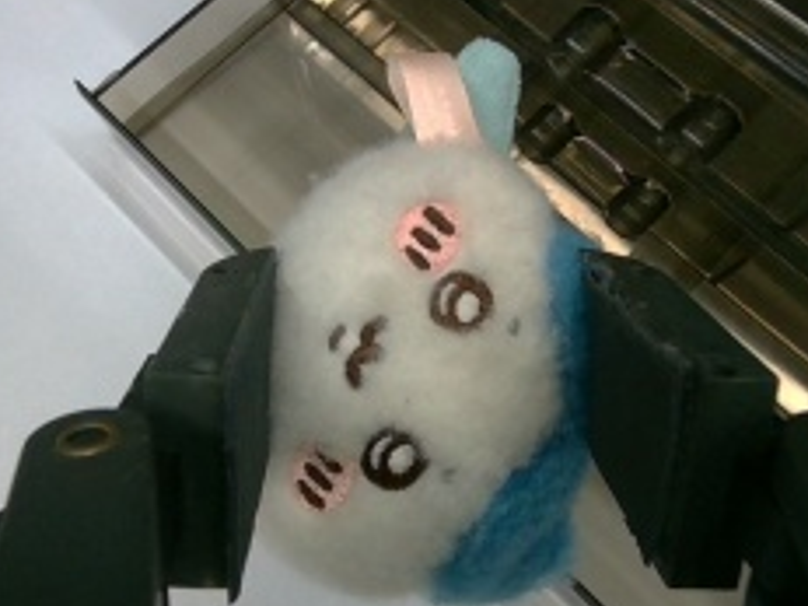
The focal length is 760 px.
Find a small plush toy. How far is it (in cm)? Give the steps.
Position in the image: (438, 506)
Edge pixels: (418, 591), (448, 56)
Span in the image = √((448 - 418)² + (591 - 56)²) = 536 px
Actual span ≈ 6.4 cm
Depth = focal length · actual span / span in the image = 760 · 6.4 / 536 = 9.1 cm
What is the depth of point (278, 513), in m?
0.089
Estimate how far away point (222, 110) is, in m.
0.227
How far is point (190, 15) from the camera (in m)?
0.205
